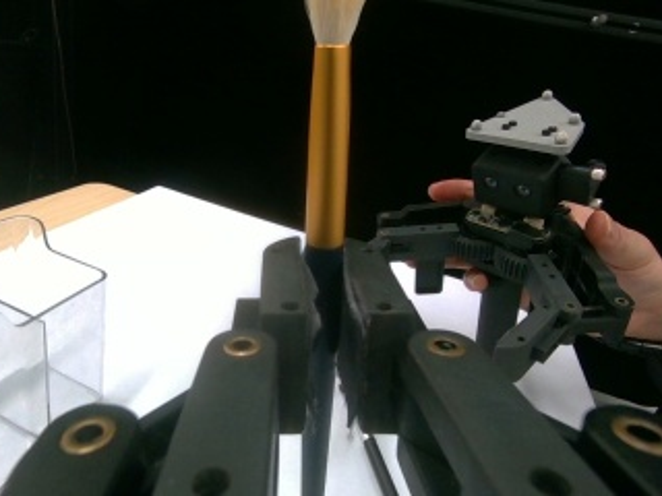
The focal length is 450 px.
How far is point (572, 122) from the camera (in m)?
0.242
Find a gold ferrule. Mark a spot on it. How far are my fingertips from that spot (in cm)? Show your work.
Where the fingertips would meet: at (314, 277), depth ≈ 11.4 cm
Gold ferrule: at (332, 73), depth ≈ 8.5 cm
Ahead = object depth - fingertip depth = 8.5 - 11.4 = -2.9 cm
Right of the fingertips ≈ 0.1 cm
Down from the fingertips ≈ -4.1 cm
Straight-line distance = sqrt(ahead^2 + right^2 + down^2) = sqrt((-2.9)^2 + 0.1^2 + (-4.1)^2) = 5.0 cm
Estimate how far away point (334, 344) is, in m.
0.098
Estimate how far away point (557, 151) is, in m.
0.230
